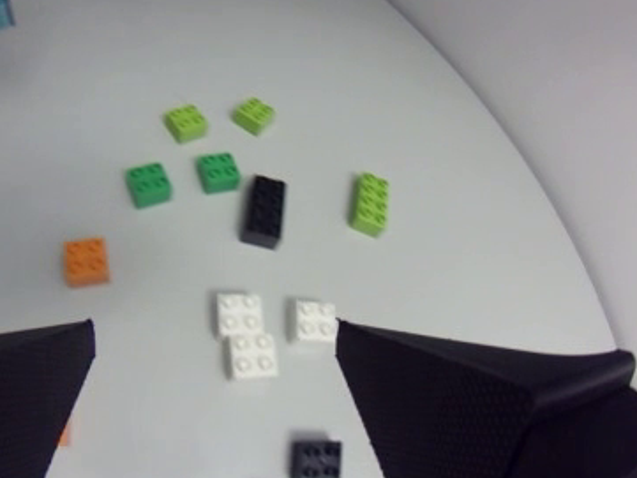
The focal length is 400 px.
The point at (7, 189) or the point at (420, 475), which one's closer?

The point at (420, 475).

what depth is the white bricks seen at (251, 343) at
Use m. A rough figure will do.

Approximately 0.28 m.

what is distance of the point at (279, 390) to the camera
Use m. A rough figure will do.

Approximately 0.29 m.

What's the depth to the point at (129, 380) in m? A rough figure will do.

Approximately 0.24 m.

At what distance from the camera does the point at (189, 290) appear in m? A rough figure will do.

Approximately 0.30 m.

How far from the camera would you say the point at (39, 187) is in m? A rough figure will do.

Approximately 0.28 m.

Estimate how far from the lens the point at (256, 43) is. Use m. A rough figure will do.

Approximately 0.51 m.

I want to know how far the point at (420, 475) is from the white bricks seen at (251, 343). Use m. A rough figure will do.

Approximately 0.22 m.

